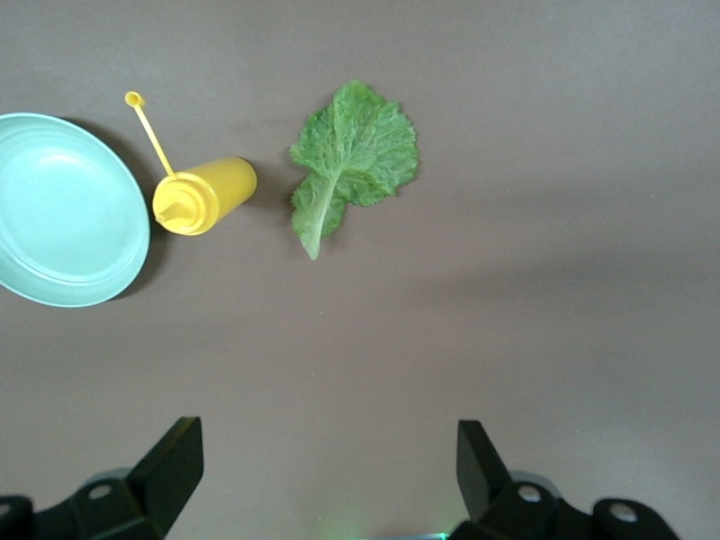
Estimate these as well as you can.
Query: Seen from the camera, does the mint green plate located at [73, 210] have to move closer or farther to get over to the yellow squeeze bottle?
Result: closer
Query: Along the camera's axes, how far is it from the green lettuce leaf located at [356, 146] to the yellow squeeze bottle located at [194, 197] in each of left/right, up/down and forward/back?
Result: left 4.5 in / down 2.7 in / back 4.4 in
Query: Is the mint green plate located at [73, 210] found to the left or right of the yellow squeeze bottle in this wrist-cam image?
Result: left
